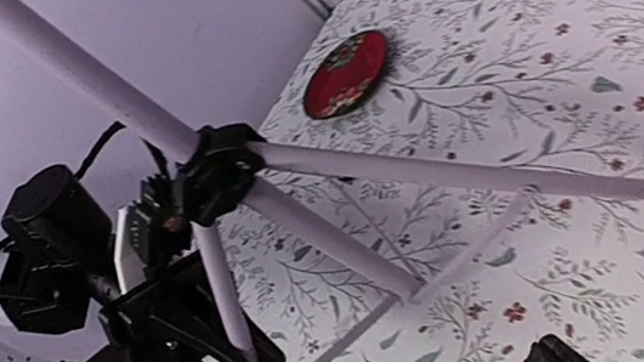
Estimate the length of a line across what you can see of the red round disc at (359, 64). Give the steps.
Real size ≈ 15.9 cm
Edge pixels: (308, 116), (387, 37)
Size in pixels = √((387 − 308)² + (116 − 37)²) = 112 px
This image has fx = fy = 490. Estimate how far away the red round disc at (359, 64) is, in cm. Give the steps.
Distance = focal length × real size ÷ size in pixels = 490 × 15.9 ÷ 112 = 69.6 cm
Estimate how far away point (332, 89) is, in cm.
71.0
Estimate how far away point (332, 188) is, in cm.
58.5
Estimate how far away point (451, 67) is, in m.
0.557
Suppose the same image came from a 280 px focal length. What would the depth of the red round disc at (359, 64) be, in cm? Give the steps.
Distance = focal length × real size ÷ size in pixels = 280 × 15.9 ÷ 112 = 39.8 cm
